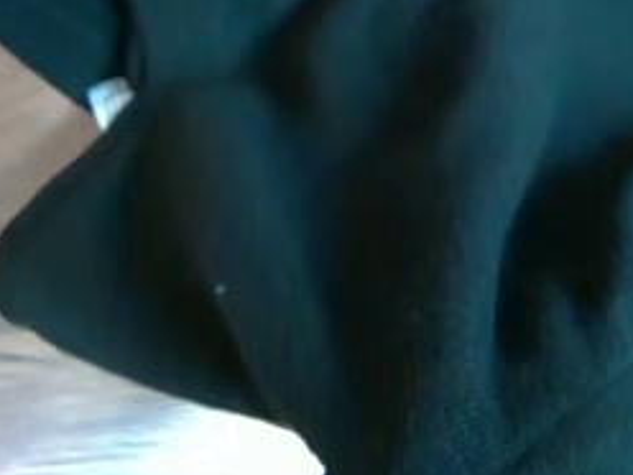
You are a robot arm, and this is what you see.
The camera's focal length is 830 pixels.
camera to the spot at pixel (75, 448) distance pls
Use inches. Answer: Roughly 13.7 inches.
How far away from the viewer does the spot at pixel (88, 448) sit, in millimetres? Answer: It's 349 millimetres away.
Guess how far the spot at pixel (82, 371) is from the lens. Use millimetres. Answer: Close to 342 millimetres.
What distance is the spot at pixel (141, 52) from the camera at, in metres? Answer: The depth is 0.298 metres.
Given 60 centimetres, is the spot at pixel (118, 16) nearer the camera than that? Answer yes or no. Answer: Yes
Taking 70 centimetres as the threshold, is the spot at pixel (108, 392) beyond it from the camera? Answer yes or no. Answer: No
